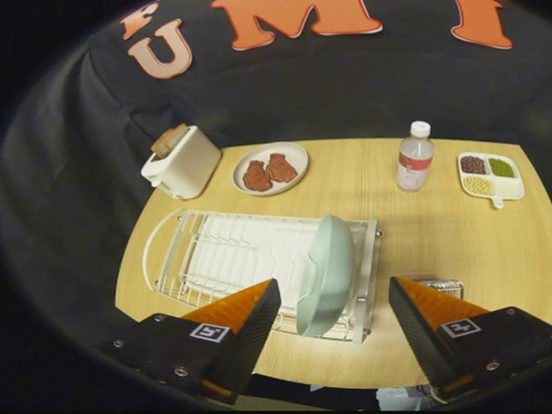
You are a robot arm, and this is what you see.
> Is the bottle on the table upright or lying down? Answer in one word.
Upright
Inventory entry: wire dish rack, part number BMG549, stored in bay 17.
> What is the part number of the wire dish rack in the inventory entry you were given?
BMG549
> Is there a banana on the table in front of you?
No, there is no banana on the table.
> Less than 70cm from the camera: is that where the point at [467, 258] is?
Yep
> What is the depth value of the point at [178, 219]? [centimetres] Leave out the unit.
63
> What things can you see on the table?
I can see a toaster with bread in it, a plate with two reddish-brown pieces of food, a bottle, a divided tray of beans or grains, and a white wire rack holding a pale green dish.
